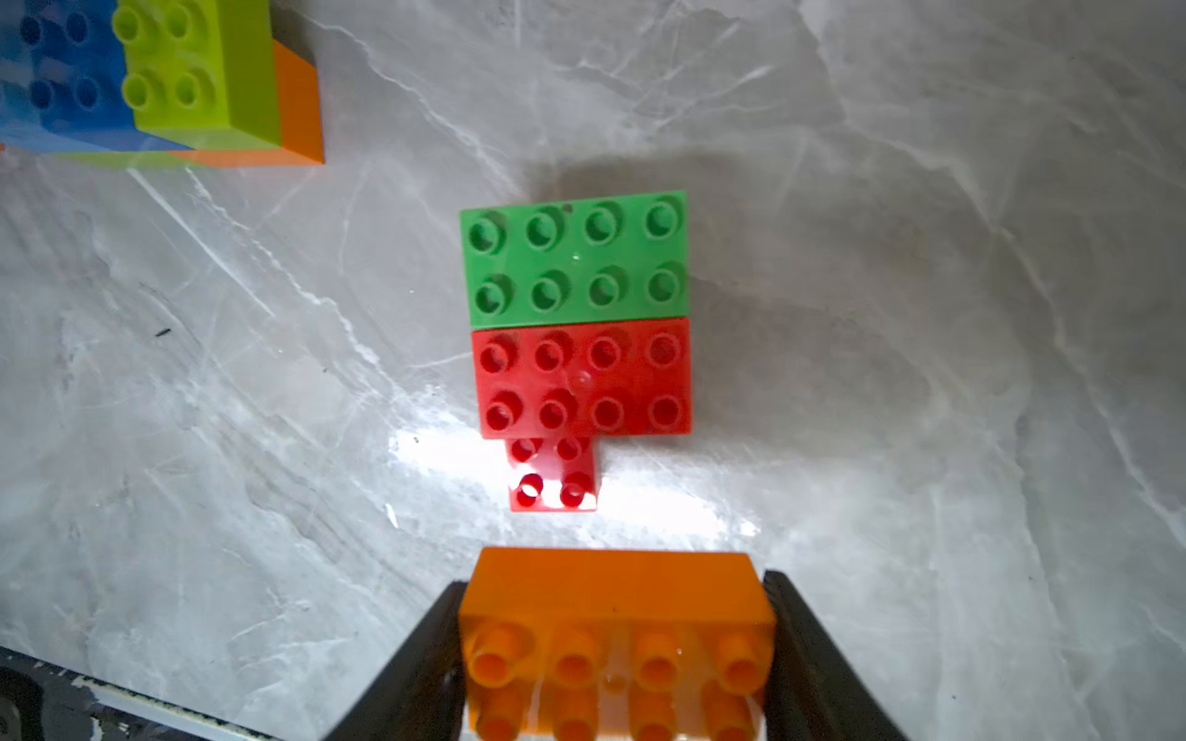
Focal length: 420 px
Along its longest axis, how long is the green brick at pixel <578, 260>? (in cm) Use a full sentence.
The length of the green brick at pixel <578, 260> is about 6.3cm.
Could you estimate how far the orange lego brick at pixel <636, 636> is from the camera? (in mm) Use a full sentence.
The depth of the orange lego brick at pixel <636, 636> is 82mm.
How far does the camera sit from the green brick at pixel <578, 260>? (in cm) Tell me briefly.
The depth of the green brick at pixel <578, 260> is 11.7cm.
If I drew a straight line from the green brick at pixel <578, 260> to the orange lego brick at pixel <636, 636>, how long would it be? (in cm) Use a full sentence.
The direct distance between the green brick at pixel <578, 260> and the orange lego brick at pixel <636, 636> works out to 8.6cm.
